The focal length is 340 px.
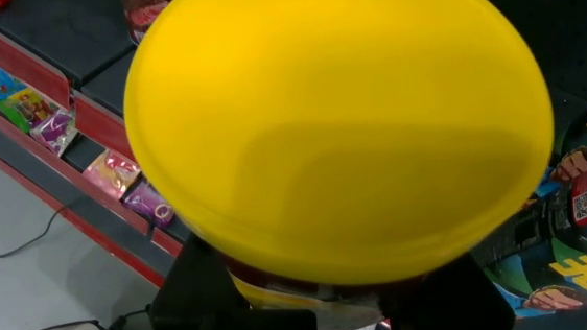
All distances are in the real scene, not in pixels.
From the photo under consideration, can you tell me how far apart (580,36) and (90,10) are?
1.831ft

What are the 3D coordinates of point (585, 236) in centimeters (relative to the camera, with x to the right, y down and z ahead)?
(15.0, 3.7, 18.7)

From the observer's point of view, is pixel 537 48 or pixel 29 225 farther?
pixel 29 225

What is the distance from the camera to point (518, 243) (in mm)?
228

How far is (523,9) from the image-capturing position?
1.180 feet

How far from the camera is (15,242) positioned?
109.6cm

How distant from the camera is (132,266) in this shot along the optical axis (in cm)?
103.5

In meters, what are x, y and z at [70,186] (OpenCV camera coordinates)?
(-0.717, 0.069, 1.111)

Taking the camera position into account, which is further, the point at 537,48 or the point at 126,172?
the point at 126,172

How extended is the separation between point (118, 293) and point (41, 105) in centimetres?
59.8

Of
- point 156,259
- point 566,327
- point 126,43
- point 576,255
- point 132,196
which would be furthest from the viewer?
point 156,259

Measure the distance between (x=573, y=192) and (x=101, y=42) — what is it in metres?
0.48

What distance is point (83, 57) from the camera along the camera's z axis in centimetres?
40.4

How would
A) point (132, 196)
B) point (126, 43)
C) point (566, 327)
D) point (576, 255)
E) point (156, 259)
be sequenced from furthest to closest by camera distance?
point (156, 259)
point (132, 196)
point (126, 43)
point (566, 327)
point (576, 255)

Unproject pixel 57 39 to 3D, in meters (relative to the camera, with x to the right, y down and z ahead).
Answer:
(-0.285, -0.152, 0.415)

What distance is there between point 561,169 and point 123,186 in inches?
28.98

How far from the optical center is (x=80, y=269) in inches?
42.64

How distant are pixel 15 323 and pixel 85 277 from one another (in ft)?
0.67

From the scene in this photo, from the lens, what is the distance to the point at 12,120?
30.75 inches

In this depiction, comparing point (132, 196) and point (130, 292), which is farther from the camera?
point (130, 292)

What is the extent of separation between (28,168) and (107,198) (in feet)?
1.94

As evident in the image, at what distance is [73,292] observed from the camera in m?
1.05

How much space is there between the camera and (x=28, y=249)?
109.3 cm
